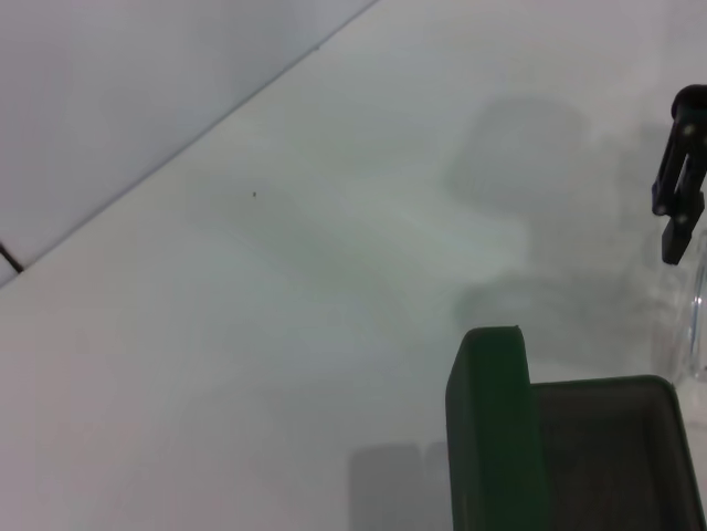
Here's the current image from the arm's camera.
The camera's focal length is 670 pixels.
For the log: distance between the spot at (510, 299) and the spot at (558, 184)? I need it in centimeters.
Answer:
approx. 8.9 centimeters
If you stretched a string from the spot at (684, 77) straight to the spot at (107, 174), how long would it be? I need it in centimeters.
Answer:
approx. 37.8 centimeters
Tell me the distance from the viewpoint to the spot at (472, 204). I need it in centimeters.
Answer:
approx. 40.6 centimeters
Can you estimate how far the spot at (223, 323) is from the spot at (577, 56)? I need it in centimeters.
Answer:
approx. 30.6 centimeters
